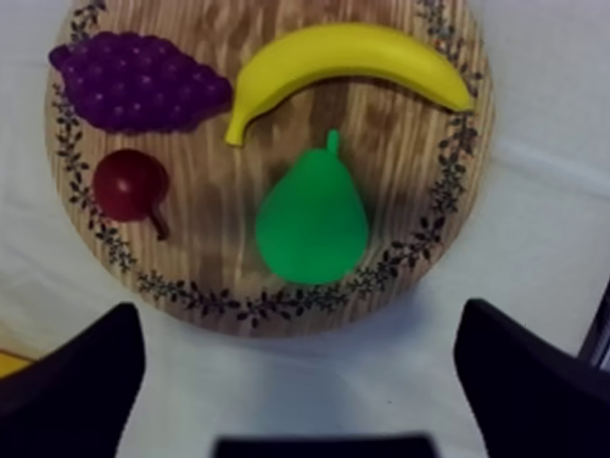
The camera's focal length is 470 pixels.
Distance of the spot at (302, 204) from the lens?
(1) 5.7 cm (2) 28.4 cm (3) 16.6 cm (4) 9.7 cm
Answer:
2
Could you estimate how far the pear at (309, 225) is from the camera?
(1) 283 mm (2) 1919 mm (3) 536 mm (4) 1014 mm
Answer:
1
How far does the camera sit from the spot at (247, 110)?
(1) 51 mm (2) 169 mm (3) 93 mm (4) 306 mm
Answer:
4
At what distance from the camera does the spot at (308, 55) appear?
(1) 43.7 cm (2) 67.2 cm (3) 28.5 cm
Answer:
3
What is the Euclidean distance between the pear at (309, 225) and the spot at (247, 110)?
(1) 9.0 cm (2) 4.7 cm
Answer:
1
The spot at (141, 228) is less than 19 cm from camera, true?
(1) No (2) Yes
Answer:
1
